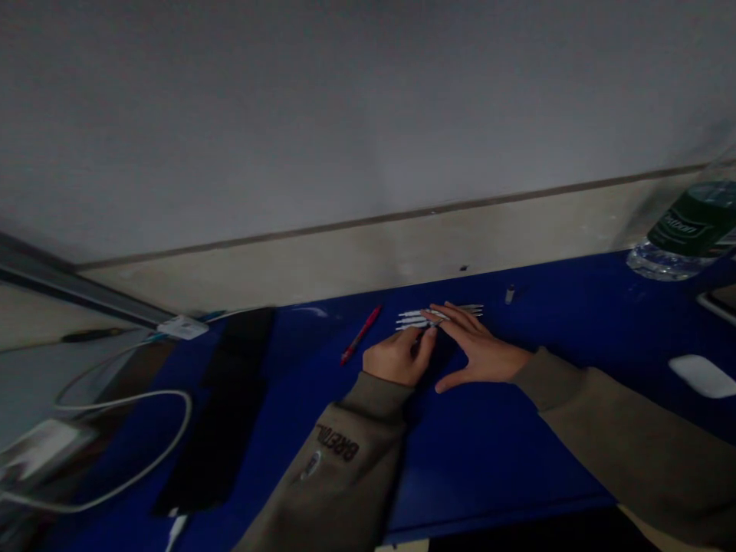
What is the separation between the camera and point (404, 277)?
479 millimetres

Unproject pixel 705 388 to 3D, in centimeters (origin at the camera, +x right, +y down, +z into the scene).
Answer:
(37.6, 17.0, 19.1)

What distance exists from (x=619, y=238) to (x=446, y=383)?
1.573ft

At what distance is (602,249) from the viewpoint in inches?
15.69

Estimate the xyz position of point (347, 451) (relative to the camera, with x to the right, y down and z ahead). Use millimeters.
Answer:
(-18, 228, 254)

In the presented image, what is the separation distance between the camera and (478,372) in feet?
0.899

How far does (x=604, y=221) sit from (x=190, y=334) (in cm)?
80.1

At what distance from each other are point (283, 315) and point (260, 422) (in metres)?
0.227

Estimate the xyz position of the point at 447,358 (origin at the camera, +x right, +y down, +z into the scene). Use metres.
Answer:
(0.101, 0.141, 0.302)

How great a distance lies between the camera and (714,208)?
21.5cm

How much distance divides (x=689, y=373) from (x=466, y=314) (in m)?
0.276

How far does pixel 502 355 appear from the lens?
10.53 inches

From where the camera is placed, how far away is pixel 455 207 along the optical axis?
0.341 meters

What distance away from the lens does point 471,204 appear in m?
0.337

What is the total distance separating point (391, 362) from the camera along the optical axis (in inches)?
11.58

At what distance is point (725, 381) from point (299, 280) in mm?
624

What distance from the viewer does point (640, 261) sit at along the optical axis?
32.6 centimetres
